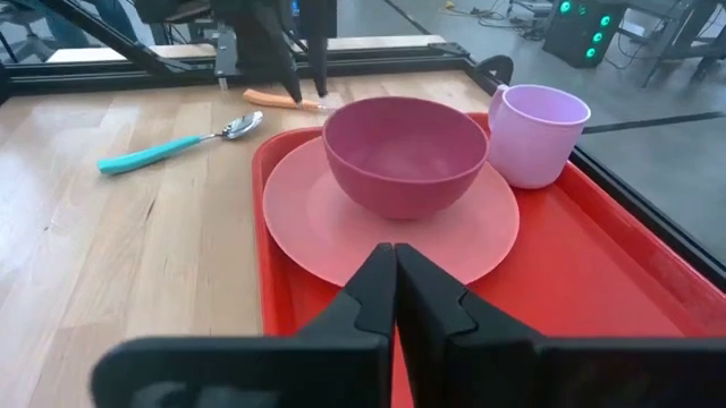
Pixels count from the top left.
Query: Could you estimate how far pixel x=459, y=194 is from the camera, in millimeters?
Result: 311 millimeters
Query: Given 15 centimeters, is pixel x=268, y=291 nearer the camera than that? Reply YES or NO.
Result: NO
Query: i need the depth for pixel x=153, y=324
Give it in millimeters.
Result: 268 millimeters
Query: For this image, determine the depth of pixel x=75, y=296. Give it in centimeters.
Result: 28.2 centimeters
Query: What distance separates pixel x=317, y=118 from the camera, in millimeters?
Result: 508 millimeters
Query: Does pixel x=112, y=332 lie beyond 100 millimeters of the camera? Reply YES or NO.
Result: YES
